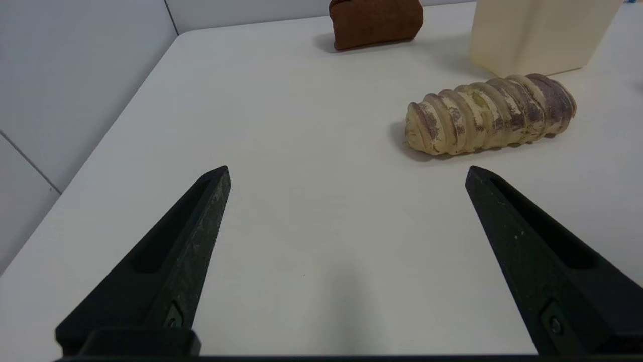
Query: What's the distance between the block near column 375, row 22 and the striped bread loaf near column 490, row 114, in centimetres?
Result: 24.6 cm
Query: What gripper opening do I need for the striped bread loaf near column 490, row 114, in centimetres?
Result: 6.3 cm
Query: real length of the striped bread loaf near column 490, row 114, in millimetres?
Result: 150 mm
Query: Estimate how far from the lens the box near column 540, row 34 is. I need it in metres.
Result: 0.324 m
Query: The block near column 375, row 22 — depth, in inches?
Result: 17.4 in
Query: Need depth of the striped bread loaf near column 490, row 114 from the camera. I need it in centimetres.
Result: 26.9 cm
